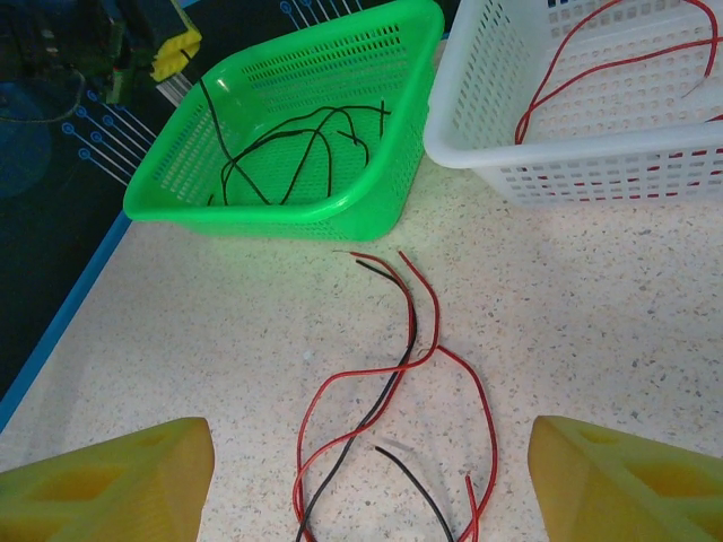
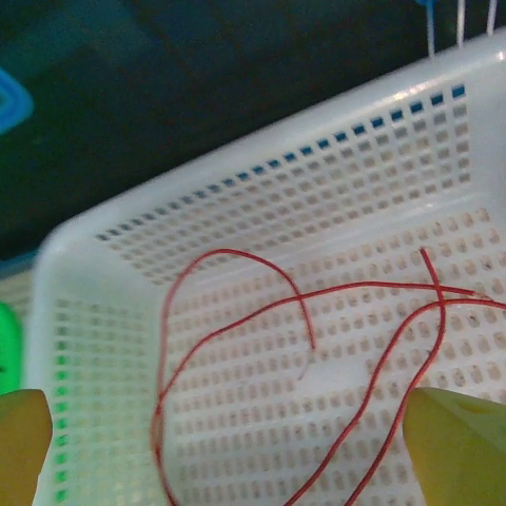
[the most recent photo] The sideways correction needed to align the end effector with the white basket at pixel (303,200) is 5.5 centimeters to the right.
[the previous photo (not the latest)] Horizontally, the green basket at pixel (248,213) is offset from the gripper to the left.
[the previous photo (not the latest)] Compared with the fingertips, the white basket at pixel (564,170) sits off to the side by 12.5 centimeters to the right.
